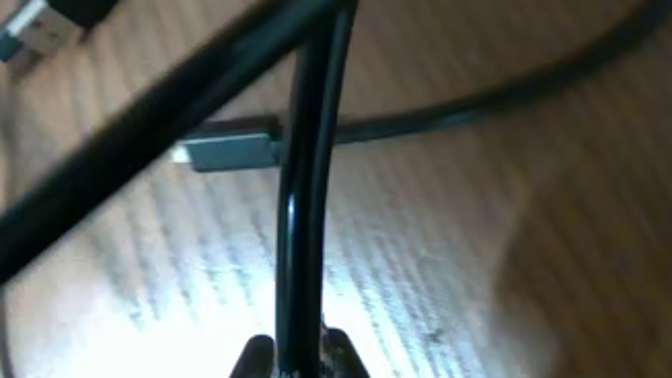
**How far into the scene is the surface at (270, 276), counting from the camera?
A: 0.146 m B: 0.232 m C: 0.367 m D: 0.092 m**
A

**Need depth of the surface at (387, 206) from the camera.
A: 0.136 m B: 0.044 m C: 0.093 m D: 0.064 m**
A

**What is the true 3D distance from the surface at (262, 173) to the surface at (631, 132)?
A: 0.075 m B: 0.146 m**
A

